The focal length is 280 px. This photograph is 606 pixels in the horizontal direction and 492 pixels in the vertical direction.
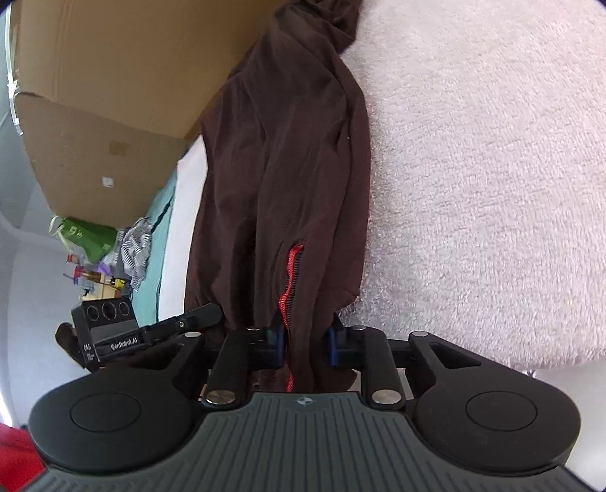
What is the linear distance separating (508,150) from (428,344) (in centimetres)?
9.8

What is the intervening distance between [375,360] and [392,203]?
107mm

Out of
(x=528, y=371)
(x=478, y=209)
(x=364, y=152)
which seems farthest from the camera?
(x=364, y=152)

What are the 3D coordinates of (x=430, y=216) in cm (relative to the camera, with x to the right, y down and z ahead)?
(6.3, -2.1, 13.7)

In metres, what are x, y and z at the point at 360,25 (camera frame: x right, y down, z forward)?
(0.051, -0.231, 0.211)

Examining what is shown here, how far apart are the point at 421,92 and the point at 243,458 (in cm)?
19.8

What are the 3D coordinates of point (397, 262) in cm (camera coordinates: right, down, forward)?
(4.8, 0.4, 14.9)

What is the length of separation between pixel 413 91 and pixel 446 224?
0.316ft

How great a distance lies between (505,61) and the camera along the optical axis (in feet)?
0.33

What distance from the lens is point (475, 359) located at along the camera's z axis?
0.07 meters

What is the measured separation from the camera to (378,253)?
0.528 ft

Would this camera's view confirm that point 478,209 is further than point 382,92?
No

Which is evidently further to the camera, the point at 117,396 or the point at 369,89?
the point at 369,89

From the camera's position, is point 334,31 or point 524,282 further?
point 334,31

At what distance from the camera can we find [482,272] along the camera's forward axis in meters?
0.11

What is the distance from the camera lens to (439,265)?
129 mm

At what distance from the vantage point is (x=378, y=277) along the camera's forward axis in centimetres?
15.8

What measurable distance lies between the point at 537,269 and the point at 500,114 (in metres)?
0.08

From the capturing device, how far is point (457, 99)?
0.13 meters

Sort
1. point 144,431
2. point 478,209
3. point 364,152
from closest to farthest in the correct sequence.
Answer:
point 144,431 → point 478,209 → point 364,152

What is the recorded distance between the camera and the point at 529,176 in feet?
0.31

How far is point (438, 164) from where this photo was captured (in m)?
0.14

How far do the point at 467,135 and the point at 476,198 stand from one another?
3.7 cm
